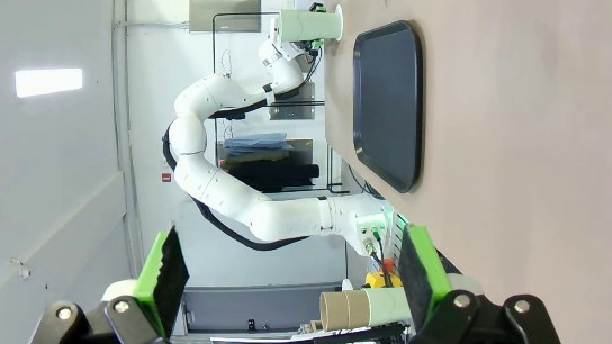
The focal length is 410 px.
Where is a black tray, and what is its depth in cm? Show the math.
Location: (387, 53)
Opposite edges: (388, 25), (388, 182)
Size in the image = 182 - 25 = 157 px
True size ≈ 26.3 cm
Depth = focal length × true size / size in the image = 410 × 26.3 / 157 = 68.7 cm
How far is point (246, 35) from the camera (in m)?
4.380
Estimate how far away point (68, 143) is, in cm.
287.2
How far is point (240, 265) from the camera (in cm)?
450.0
